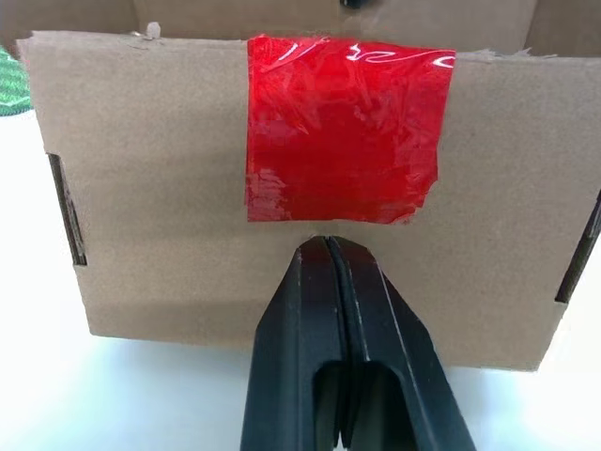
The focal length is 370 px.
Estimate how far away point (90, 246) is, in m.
0.100
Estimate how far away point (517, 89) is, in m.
0.078
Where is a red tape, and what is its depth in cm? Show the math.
Location: (345, 112)
Edges: (248, 128), (439, 132)
Size in pixels = √((439 − 248)² + (132 − 128)²) = 191 px
Physical size ≈ 4.3 cm
Depth = focal length × physical size ÷ size in pixels = 370 × 4.3 ÷ 191 = 8.3 cm
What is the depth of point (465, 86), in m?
0.078
